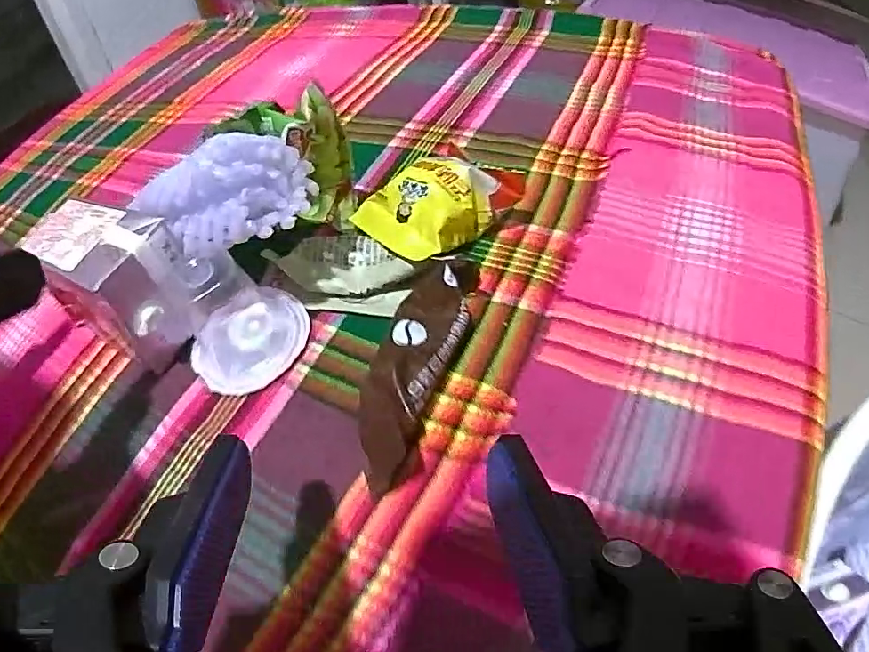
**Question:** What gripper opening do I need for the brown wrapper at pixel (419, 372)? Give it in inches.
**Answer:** roughly 0.9 in

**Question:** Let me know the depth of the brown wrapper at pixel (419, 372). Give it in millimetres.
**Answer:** roughly 164 mm

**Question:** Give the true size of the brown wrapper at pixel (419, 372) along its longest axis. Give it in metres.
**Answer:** roughly 0.075 m

